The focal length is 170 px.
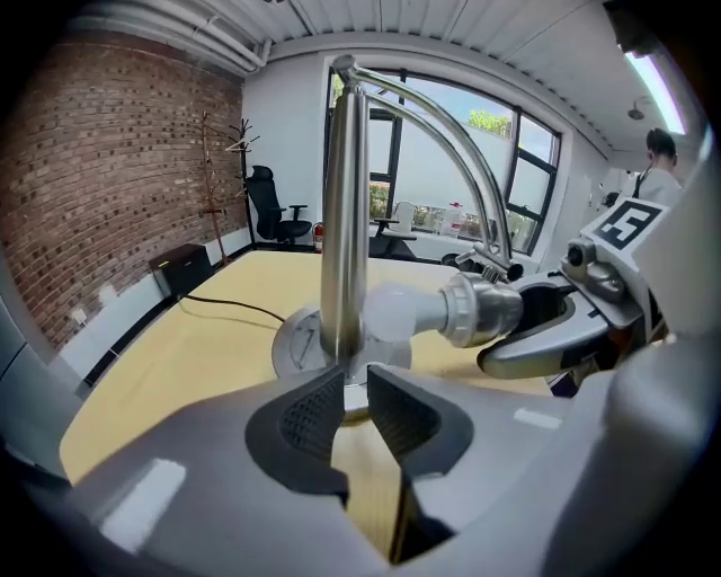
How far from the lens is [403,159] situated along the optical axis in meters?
1.914

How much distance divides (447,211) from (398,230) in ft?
2.402

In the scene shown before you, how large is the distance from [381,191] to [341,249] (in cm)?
245.2

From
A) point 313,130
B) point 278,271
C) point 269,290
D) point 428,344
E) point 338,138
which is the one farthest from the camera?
point 313,130

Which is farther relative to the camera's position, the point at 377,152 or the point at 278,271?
the point at 377,152

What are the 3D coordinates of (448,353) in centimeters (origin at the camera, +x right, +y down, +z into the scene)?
(12.4, 9.2, 20.1)

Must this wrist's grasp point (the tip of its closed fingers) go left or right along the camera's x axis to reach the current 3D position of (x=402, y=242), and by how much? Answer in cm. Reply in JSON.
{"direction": "right", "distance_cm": 44.4}

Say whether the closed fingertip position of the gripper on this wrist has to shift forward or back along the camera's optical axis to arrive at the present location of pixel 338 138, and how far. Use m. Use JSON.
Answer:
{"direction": "back", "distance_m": 0.027}

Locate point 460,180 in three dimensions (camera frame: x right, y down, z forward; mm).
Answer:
(1439, -1434, 1925)

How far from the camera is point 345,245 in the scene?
0.353 feet

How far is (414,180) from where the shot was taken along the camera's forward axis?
6.670 ft

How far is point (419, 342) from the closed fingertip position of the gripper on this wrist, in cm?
13.7

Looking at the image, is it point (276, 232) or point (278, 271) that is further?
point (276, 232)

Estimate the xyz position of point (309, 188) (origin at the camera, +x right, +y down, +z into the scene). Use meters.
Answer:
(-0.602, -1.225, 1.971)

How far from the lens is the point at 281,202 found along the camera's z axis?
205.8cm

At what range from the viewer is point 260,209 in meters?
1.658

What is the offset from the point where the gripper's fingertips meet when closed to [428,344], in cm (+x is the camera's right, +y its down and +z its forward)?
(9.1, 2.9, 10.5)

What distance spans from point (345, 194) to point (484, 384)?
24.5cm

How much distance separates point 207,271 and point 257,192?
3.348ft

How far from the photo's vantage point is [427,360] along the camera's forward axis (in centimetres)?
19.4

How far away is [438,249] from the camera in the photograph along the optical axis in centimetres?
222.0

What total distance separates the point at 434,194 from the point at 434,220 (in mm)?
368

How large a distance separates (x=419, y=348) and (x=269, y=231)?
1843 millimetres

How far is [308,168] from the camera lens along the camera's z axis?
1.846 m

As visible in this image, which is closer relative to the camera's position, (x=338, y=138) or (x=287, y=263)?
(x=338, y=138)

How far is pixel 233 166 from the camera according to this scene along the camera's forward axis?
169.8 centimetres

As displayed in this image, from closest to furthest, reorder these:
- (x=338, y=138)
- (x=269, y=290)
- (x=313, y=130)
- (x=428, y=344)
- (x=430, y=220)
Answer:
(x=338, y=138) < (x=428, y=344) < (x=269, y=290) < (x=313, y=130) < (x=430, y=220)
